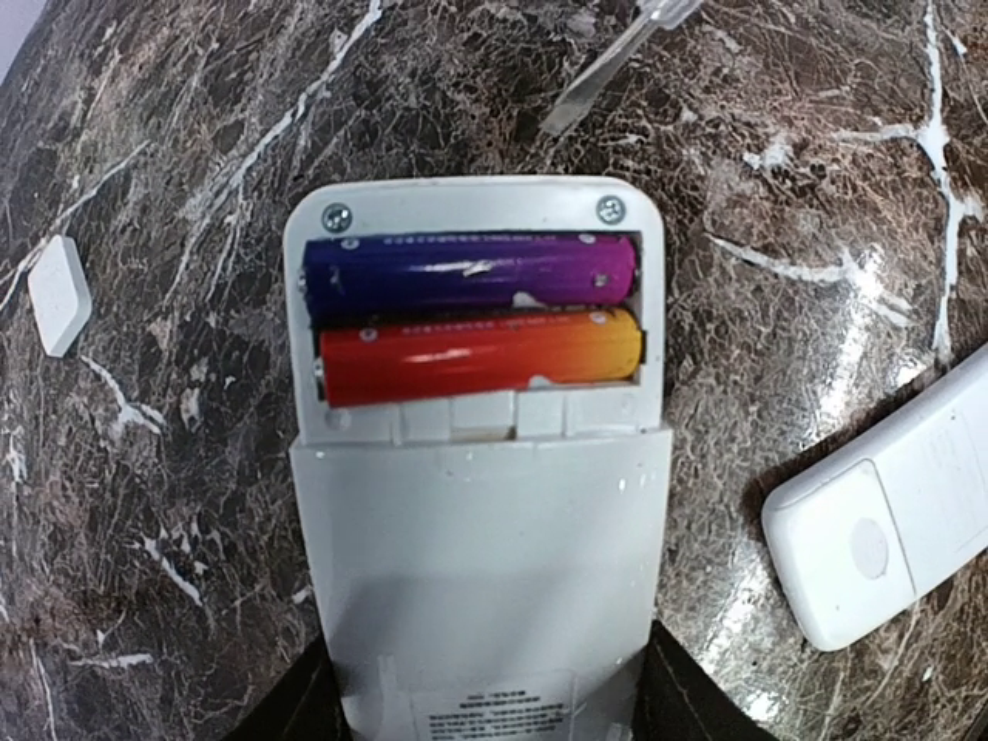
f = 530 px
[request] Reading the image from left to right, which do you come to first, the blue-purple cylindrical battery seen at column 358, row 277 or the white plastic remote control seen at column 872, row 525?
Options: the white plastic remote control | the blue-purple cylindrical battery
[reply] the blue-purple cylindrical battery
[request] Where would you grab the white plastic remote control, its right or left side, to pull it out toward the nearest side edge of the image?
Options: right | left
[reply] right
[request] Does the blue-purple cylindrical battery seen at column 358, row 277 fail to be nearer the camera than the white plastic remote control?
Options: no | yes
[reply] no
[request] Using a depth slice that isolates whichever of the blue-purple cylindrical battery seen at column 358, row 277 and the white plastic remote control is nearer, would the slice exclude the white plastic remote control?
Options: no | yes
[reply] yes
